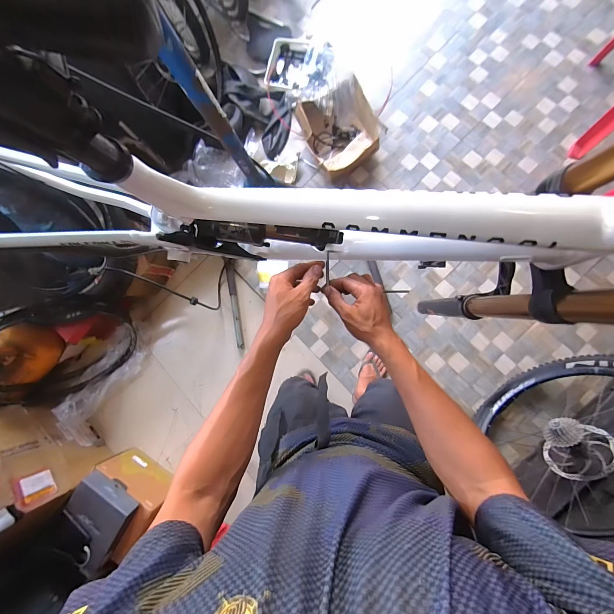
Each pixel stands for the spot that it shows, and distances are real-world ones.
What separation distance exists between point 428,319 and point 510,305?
2.770ft

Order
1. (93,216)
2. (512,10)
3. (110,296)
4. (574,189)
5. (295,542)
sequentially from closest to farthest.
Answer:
(295,542) → (574,189) → (93,216) → (110,296) → (512,10)

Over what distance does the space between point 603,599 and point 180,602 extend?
0.277m

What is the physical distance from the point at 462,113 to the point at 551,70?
421 millimetres

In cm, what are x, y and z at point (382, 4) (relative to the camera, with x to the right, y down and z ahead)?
(38.0, -153.1, 152.9)

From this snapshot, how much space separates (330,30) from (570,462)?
2.117m

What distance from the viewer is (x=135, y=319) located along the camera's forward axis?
150.8cm

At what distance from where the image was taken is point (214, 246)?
1.763 ft

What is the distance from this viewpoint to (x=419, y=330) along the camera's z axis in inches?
53.78

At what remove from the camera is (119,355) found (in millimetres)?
1485

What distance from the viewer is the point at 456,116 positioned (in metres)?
1.430

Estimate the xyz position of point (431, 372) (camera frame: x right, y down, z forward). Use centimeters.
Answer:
(54.5, 28.8, 132.6)

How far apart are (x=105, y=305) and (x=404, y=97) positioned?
5.504ft

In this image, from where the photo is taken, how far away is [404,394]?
43.9 cm

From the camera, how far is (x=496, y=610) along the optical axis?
17.7 centimetres

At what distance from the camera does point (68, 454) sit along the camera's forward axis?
4.144 ft

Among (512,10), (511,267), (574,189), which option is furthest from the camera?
(512,10)

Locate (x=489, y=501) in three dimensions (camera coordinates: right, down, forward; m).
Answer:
(0.198, 0.210, 0.328)

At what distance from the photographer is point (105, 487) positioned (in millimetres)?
1178

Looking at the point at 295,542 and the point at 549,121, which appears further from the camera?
the point at 549,121

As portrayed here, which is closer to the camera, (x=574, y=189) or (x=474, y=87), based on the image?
(x=574, y=189)

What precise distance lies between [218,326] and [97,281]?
525mm

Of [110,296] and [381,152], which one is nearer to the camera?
[110,296]
